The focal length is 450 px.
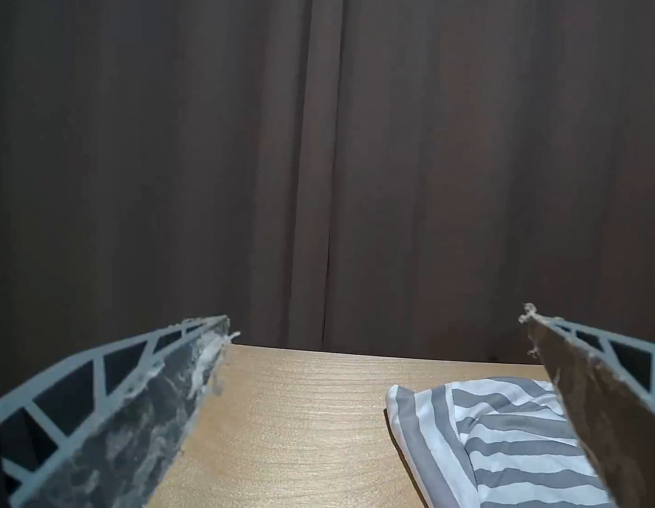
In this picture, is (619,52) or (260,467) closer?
(260,467)

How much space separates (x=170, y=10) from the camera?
875 millimetres

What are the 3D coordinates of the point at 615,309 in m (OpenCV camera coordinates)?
(0.698, 0.150, 0.997)

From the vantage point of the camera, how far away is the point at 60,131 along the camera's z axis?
3.154 ft

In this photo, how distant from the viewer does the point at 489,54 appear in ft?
2.840

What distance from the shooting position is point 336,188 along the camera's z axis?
0.950 metres

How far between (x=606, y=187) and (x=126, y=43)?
43.77 inches

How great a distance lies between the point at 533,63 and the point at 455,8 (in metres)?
0.210

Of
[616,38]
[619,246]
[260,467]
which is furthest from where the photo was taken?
[619,246]

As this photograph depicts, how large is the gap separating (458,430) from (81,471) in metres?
0.292

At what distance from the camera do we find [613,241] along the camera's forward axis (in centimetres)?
95.3

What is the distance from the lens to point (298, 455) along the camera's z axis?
0.303 meters

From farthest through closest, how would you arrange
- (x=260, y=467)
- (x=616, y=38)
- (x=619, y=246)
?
(x=619, y=246) → (x=616, y=38) → (x=260, y=467)

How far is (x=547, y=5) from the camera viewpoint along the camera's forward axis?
0.833 metres

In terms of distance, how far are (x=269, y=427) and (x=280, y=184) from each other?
2.195ft

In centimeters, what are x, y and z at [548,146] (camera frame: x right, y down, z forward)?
(48.9, -23.4, 91.3)

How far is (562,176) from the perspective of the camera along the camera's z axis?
928 millimetres

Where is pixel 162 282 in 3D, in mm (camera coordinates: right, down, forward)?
(-374, 68, 1033)

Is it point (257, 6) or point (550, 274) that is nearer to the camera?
point (257, 6)

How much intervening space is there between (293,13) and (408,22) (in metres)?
0.238

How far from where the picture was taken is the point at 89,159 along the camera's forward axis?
973 millimetres

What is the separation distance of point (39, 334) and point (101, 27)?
0.737 m

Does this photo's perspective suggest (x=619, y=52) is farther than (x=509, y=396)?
Yes
